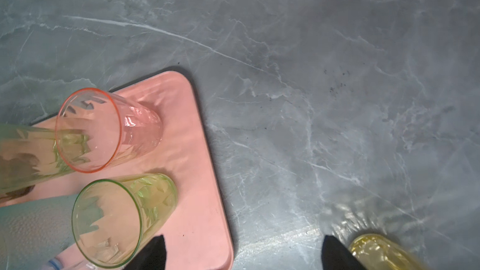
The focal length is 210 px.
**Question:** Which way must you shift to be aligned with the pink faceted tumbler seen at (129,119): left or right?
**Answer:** To reach the pink faceted tumbler seen at (129,119), the hand has to go left.

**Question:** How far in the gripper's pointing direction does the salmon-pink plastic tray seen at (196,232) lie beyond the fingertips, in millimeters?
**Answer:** In the pointing direction, the distance still to close between the jaws and the salmon-pink plastic tray seen at (196,232) is 136 millimeters.

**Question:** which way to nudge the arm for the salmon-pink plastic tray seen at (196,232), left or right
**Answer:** The lateral correction needed for the salmon-pink plastic tray seen at (196,232) is to the left.

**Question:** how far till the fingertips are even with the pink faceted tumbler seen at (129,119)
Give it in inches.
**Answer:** Along where the gripper points, the separation between its tips and the pink faceted tumbler seen at (129,119) is 5.7 inches.

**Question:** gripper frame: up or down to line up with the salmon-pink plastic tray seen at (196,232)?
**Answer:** In the gripper's own frame, the vertical direction toward the salmon-pink plastic tray seen at (196,232) is down.

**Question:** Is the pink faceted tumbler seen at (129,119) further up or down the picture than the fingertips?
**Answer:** In the picture, the pink faceted tumbler seen at (129,119) appears further up.

